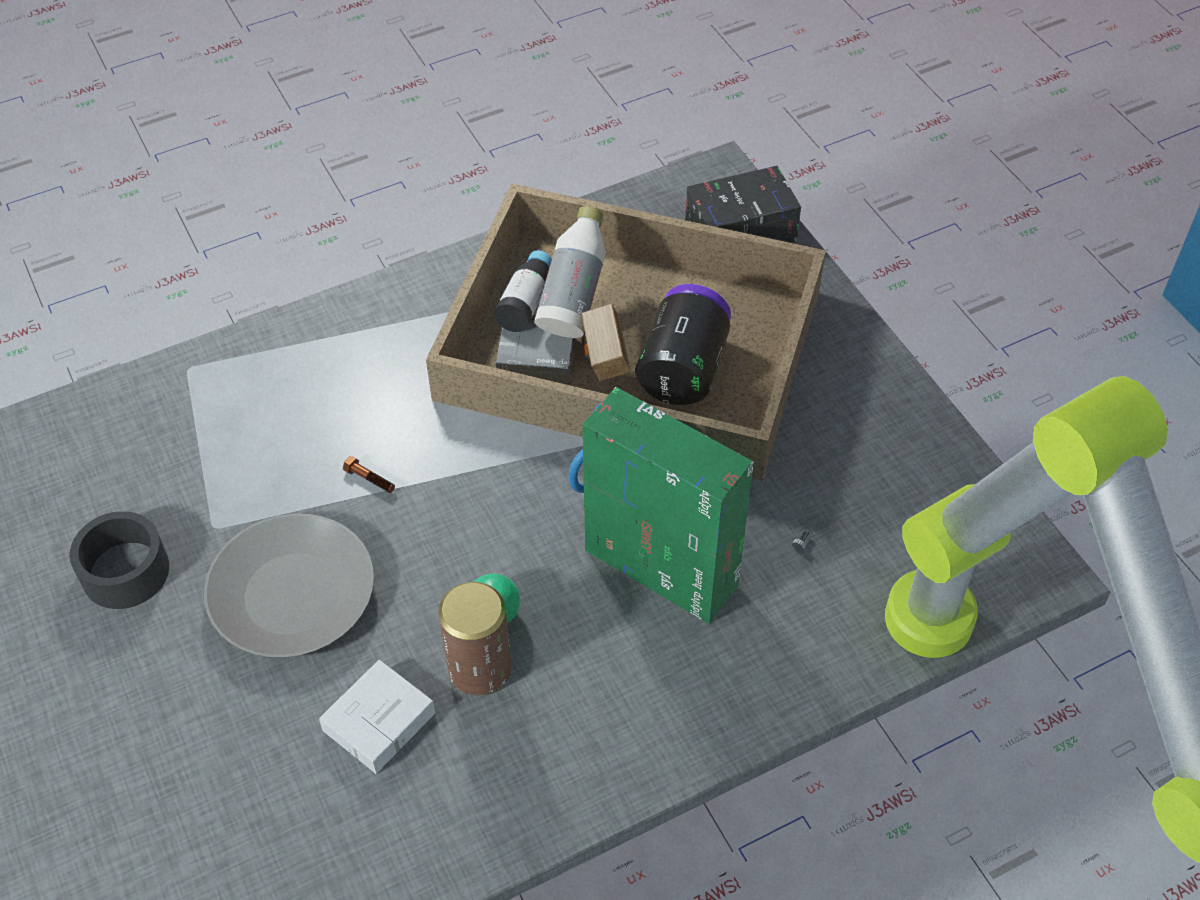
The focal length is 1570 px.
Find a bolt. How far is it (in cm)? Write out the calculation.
Position in the image: (367, 474)
Endpoints: (344, 461), (394, 486)
Apparent size = √((394 − 344)² + (486 − 461)²) = 56 px
Real size ≈ 6.6 cm
Distance = focal length × real size ÷ apparent size = 1570 × 6.6 ÷ 56 = 185.0 cm
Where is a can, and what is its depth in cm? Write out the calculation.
Position in the image: (475, 637)
Endpoints: (443, 642), (507, 635)
Apparent size = √((507 − 443)² + (642 − 635)²) = 64 px
Real size ≈ 6.3 cm
Distance = focal length × real size ÷ apparent size = 1570 × 6.3 ÷ 64 = 154.5 cm
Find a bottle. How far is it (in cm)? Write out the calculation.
Position in the image: (573, 276)
Endpoints: (557, 334), (592, 208)
Apparent size = √((592 − 557)² + (334 − 208)²) = 131 px
Real size ≈ 15.7 cm
Distance = focal length × real size ÷ apparent size = 1570 × 15.7 ÷ 131 = 188.2 cm
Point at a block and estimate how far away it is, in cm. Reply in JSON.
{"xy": [605, 342], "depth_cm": 178.8}
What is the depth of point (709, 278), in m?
1.96
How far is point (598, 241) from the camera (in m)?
1.84
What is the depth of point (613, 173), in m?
3.05
